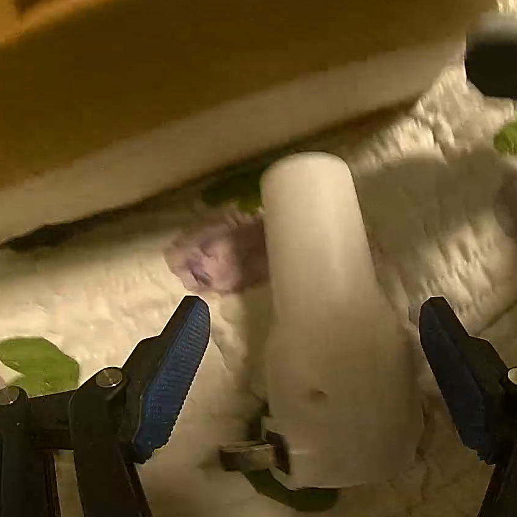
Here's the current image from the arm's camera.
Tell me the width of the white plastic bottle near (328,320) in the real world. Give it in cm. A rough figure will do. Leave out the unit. 3
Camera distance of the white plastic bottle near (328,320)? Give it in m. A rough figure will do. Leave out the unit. 0.09
